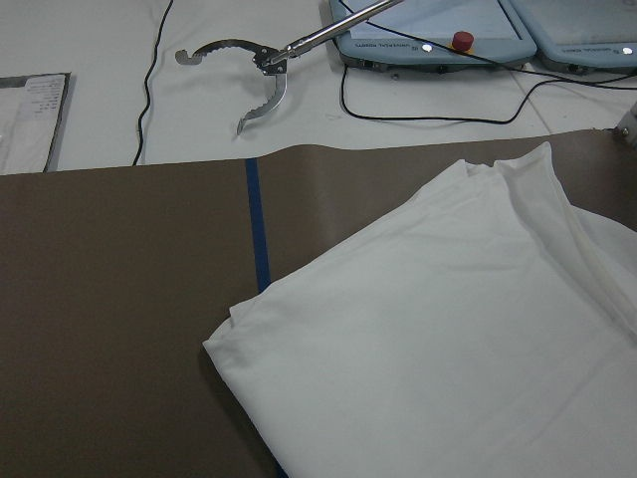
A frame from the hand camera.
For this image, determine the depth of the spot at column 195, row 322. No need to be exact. about 13 inches
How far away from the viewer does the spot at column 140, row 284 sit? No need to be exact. about 13 inches
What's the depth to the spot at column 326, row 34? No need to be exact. about 26 inches
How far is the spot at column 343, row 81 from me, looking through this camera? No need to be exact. about 26 inches
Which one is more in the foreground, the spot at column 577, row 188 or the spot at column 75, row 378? the spot at column 75, row 378
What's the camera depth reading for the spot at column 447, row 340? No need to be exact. about 13 inches
